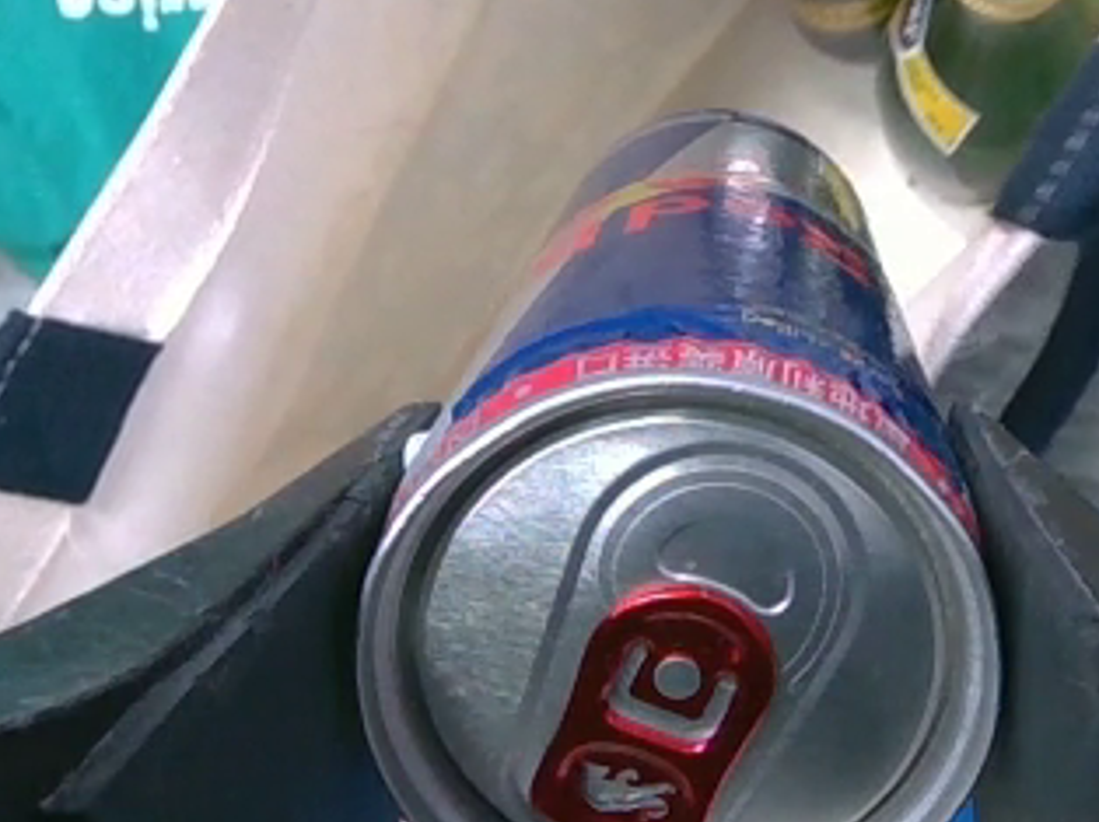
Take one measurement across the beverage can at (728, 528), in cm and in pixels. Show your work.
True size ~ 5.0 cm
Opposite edges: (361, 669), (946, 445)
Size in the image = sqrt((946 - 361)**2 + (669 - 445)**2) = 626 px
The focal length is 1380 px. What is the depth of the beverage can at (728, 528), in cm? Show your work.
Depth = focal length * true size / size in the image = 1380 * 5.0 / 626 = 11.0 cm
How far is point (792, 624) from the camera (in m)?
0.110
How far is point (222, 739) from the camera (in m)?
0.086
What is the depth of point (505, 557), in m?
0.109
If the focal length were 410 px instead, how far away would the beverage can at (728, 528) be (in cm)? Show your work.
Depth = focal length * true size / size in the image = 410 * 5.0 / 626 = 3.3 cm
